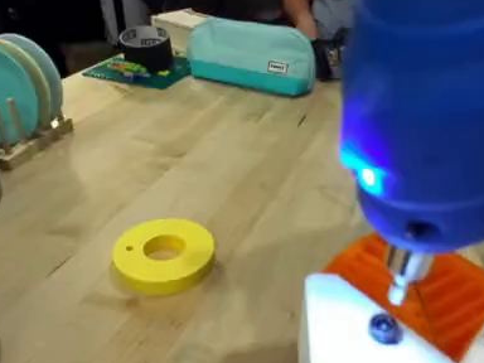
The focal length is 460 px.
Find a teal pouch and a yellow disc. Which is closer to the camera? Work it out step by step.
Teal pouch: at (255, 56), depth ≈ 76.1 cm
Yellow disc: at (163, 256), depth ≈ 42.5 cm
Compare the depths: 42.5 < 76.1
Closer to the camera: yellow disc
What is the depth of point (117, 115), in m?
0.677
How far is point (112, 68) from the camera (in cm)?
78.5
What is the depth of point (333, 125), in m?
0.687
